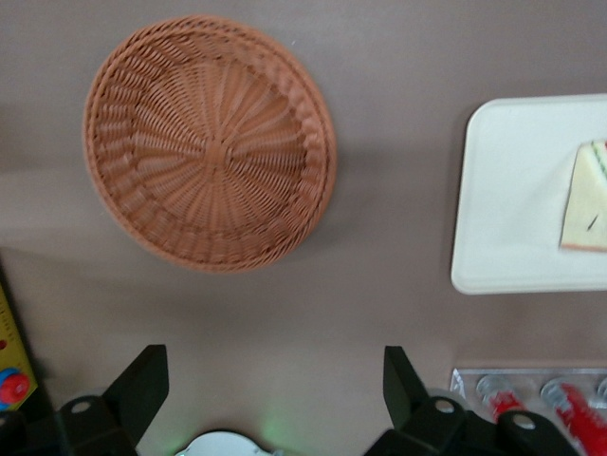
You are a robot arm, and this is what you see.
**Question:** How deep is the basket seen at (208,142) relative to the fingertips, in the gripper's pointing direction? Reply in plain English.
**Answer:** To be level with the basket seen at (208,142), the gripper must still advance 31.8 cm.

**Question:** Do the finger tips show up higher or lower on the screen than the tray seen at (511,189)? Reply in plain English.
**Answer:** In the photo, the finger tips appear lower than the tray seen at (511,189).

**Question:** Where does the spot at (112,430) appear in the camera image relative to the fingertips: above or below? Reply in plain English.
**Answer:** The spot at (112,430) appears below the fingertips in the camera image.

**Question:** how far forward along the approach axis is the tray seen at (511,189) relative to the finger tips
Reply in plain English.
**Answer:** The along-axis distance from the fingertips to the tray seen at (511,189) works out to 33.2 cm.

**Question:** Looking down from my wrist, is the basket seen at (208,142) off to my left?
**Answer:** yes

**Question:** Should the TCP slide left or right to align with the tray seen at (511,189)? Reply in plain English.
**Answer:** Aligning the TCP with the tray seen at (511,189) requires a shift to the right.

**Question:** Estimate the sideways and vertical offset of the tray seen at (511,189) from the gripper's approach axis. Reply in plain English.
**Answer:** In the gripper's own frame, pointing the fingers straight at the tray seen at (511,189) calls for a shift of 28.6 cm right and 5.5 cm up.

